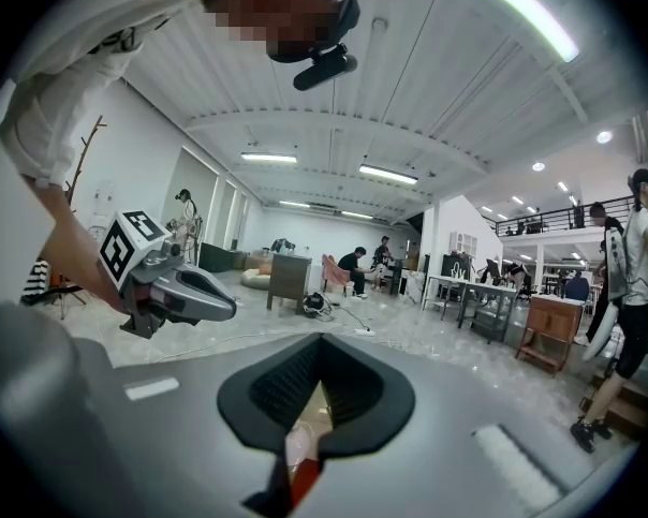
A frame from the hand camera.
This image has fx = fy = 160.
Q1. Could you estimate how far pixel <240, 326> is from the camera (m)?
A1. 1.413

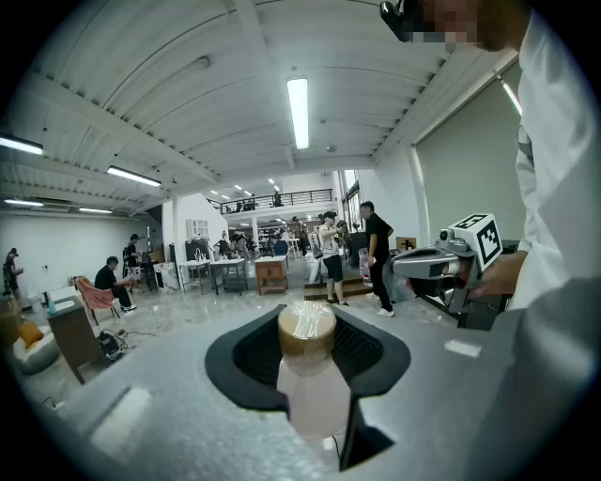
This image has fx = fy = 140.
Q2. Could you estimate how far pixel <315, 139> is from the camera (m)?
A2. 2.112

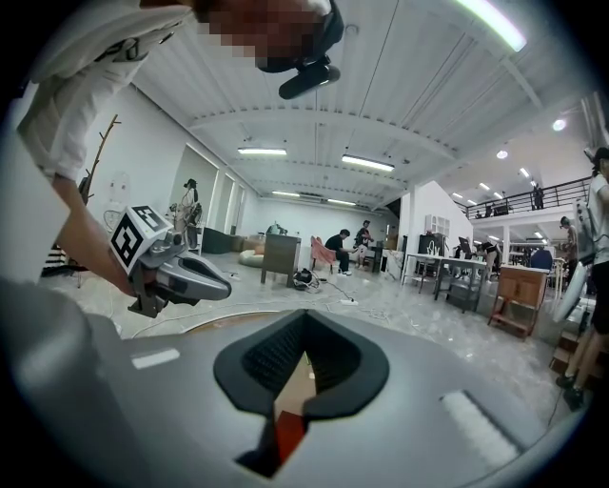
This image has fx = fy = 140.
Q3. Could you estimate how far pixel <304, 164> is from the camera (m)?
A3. 3.469

